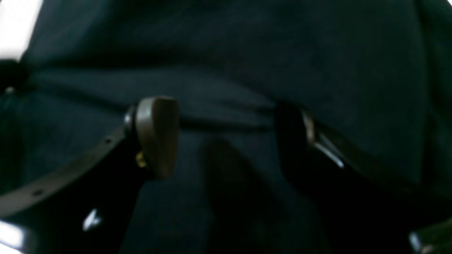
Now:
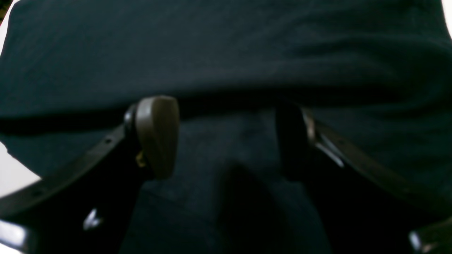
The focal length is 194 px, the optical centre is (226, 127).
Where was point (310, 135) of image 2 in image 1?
on the gripper
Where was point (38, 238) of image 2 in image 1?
on the gripper
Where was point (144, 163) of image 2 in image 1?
on the gripper
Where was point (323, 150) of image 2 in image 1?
on the gripper
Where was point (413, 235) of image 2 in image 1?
on the gripper
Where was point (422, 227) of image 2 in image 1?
on the gripper
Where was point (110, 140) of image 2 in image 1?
on the gripper
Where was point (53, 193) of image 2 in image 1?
on the gripper
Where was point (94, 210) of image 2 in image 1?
on the gripper
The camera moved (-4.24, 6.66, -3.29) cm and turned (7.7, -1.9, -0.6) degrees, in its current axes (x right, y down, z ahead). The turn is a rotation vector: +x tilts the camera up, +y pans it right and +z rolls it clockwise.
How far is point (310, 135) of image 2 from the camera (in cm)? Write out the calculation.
In image 1: it moves with the camera, so can't triangulate
Depth by eye ~ 7.6 cm
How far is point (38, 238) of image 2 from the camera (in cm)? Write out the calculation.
In image 1: it moves with the camera, so can't triangulate
Depth by eye ~ 4.4 cm
